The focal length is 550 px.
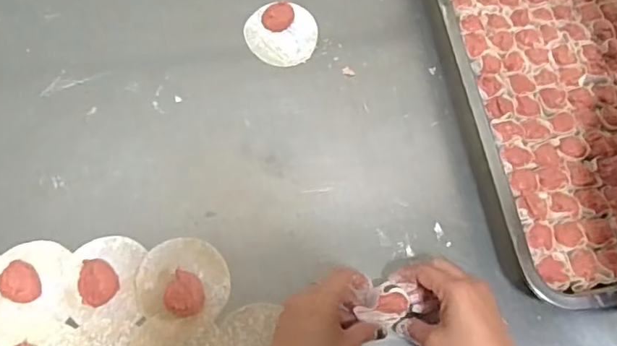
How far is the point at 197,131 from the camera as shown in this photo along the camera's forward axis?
57.6cm

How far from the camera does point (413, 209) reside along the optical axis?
0.559 metres

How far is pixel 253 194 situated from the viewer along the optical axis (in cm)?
55.0

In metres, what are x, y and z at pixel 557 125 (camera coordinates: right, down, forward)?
(0.256, -0.050, 0.571)

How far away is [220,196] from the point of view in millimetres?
550

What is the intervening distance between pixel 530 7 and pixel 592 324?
0.345 metres

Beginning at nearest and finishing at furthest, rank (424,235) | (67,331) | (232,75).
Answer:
(67,331) < (424,235) < (232,75)

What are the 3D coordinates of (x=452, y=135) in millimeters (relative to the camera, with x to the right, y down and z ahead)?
(155, -42, 596)

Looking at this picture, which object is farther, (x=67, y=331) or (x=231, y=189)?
(x=231, y=189)

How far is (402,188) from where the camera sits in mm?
568

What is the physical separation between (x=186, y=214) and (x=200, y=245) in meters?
0.034

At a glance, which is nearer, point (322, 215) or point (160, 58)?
point (322, 215)

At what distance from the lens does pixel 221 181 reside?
1.823ft

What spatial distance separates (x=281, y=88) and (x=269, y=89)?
1.3 cm

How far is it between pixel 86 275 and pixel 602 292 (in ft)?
1.475

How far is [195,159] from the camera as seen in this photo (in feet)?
1.847

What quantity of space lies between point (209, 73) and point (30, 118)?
0.196 metres

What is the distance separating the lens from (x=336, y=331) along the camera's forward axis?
44.7 centimetres

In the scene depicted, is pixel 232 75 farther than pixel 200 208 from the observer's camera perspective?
Yes

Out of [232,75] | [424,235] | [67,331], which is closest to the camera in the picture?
[67,331]

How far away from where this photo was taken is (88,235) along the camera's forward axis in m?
0.529

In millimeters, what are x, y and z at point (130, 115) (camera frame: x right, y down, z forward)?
(-191, -62, 581)

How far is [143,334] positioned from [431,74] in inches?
15.86
